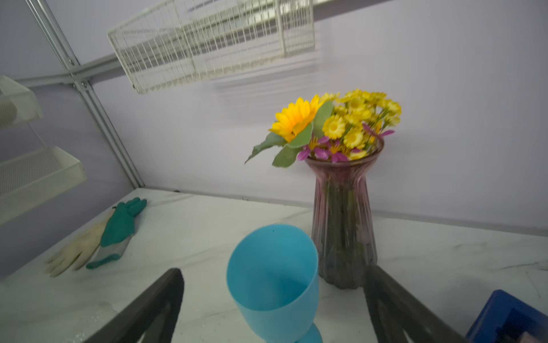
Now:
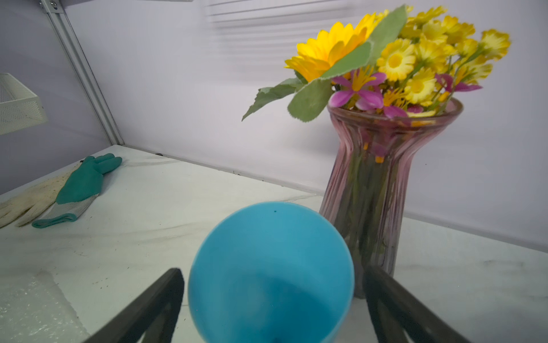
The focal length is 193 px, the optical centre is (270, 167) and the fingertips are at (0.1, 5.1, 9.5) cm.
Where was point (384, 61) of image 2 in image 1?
[327, 128]
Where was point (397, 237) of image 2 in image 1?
[370, 236]
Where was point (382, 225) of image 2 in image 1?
[355, 228]
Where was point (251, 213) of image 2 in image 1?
[257, 237]
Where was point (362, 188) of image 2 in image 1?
[334, 205]
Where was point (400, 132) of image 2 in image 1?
[347, 167]
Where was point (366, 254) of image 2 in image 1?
[348, 252]
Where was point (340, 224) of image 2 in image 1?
[326, 232]
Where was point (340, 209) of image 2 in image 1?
[324, 221]
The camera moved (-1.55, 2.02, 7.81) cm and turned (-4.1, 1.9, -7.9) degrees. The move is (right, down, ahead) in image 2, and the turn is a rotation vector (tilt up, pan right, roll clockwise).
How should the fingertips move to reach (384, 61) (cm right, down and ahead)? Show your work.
Match in image 1: (327, 128)
Lens distortion: small
Without the rotation = (327, 128) rotated by (4.1, -1.9, 7.9) degrees = (327, 122)
Disparity in y = 122 − 61 = 61 px
Pixels from centre = 122 − 167 = -45 px
Depth = (focal length × move down − pixels from centre × move ahead) ÷ disparity = (193 × 2.02 − (-45) × 7.81) ÷ 61 = (389.86 − (-351.45)) ÷ 61 = 741.31 ÷ 61 = 12.2 cm
Right of the camera ≈ 7.3 cm
Down from the camera ≈ -6.3 cm
Offset = (right, down, depth) − fingertips = (7.3, -6.3, 12.2) − (0.1, 5.1, 9.5) = (7.2, -11.4, 2.7) cm
Would closing now pinch that exact spot? no
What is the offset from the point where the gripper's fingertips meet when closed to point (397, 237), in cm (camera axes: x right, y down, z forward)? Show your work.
Match in image 1: (370, 236)
Lens distortion: small
Without the rotation = (370, 236) rotated by (4.1, -1.9, 7.9) degrees = (351, 232)
Disparity in x = 351 − 397 = -46 px
Pixels from centre = 351 − 270 = 81 px
Depth = (focal length × move right − pixels from centre × move ahead) ÷ disparity = (193 × (-1.55) − 81 × 7.81) ÷ (-46) = (-299.15 − 632.61) ÷ (-46) = -931.76 ÷ (-46) = 20.3 cm
Right of the camera ≈ 13.4 cm
Down from the camera ≈ 6.9 cm
Offset = (right, down, depth) − fingertips = (13.4, 6.9, 20.3) − (0.1, 5.1, 9.5) = (13.3, 1.8, 10.8) cm
Would closing now pinch that exact spot? no
